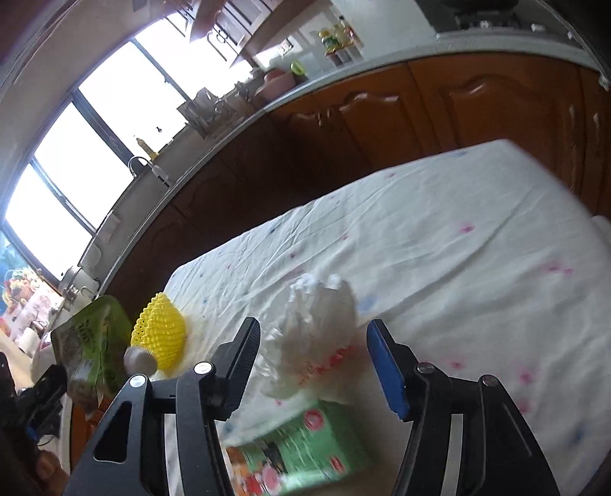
distance camera to the spot at pixel column 289, row 114 ... 96 cm.
distance camera to the spot at pixel column 474, row 190 ... 16 cm.
distance camera to the spot at pixel column 477, row 116 ... 38 cm.
